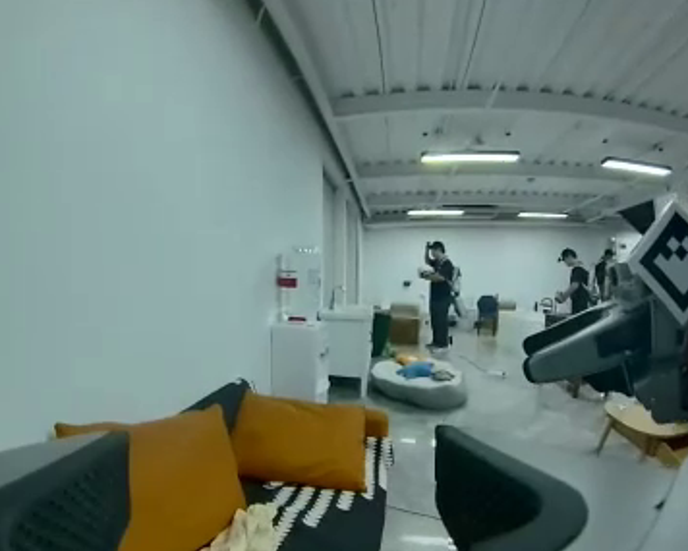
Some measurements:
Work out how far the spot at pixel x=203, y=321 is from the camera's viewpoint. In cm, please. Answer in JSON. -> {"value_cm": 105.1}
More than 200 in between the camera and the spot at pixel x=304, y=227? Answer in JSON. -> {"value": false}
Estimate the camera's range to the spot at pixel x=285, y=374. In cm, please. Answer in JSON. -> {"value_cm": 171.7}
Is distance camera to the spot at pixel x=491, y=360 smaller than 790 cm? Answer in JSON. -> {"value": true}
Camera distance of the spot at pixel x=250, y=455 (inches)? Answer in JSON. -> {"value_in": 36.2}
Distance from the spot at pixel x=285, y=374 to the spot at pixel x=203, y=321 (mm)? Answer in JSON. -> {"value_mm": 817}
